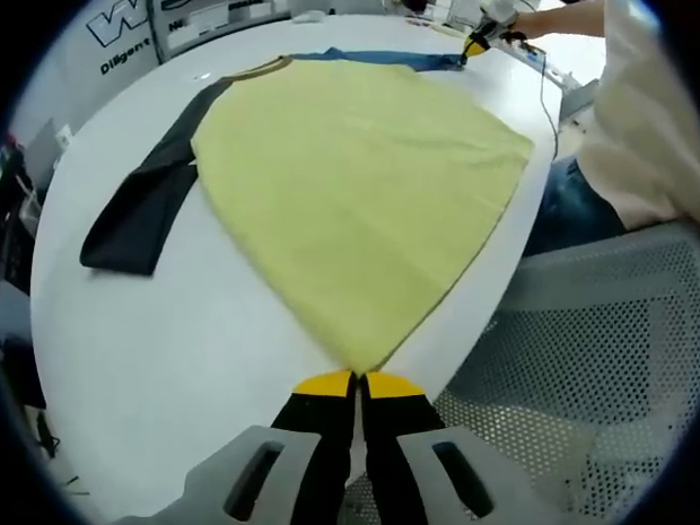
In this image, the depth of the yellow cloth shirt at (353,185) is roughly 179mm.
Between pixel (262,104) and pixel (304,267), the lens is nearest to pixel (304,267).
Between the white round table at (162,343) and pixel (544,261), the one that lies farther from the camera is pixel (544,261).
In the real scene, the white round table at (162,343) and the yellow cloth shirt at (353,185) are separated by 184mm, point to point.
In this photo, of pixel (489,93) and pixel (228,189), the more distant one is pixel (489,93).
The scene depth at pixel (349,247) is 156mm.
